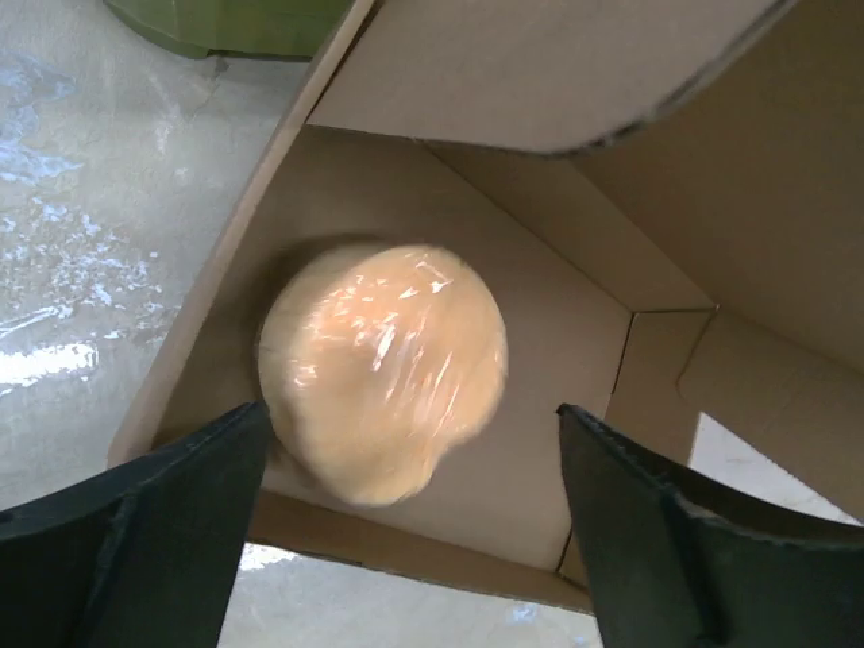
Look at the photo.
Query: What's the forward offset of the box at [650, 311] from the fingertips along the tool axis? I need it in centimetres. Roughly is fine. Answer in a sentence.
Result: The gripper's remaining advance to be level with the box at [650, 311] is 16 cm.
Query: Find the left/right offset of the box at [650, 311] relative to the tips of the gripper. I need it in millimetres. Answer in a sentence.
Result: To line the gripper up with the box at [650, 311], it needs to move 150 mm right.
